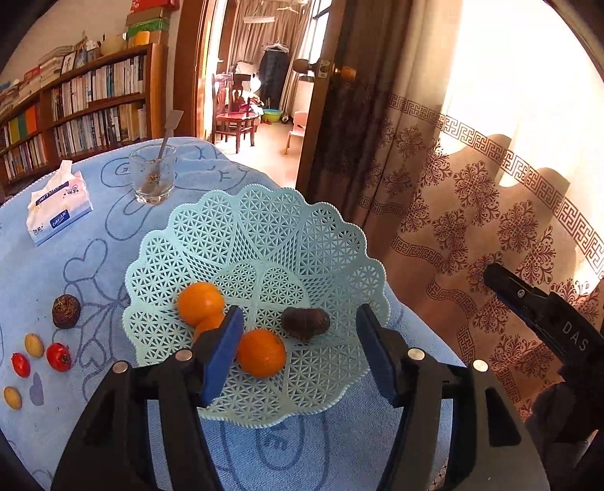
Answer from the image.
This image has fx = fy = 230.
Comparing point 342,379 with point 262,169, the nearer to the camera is point 342,379.
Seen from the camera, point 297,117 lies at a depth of 8.5ft.
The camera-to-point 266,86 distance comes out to 11.6ft.
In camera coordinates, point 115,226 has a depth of 0.8ft.
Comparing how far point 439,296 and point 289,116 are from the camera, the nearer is point 439,296.
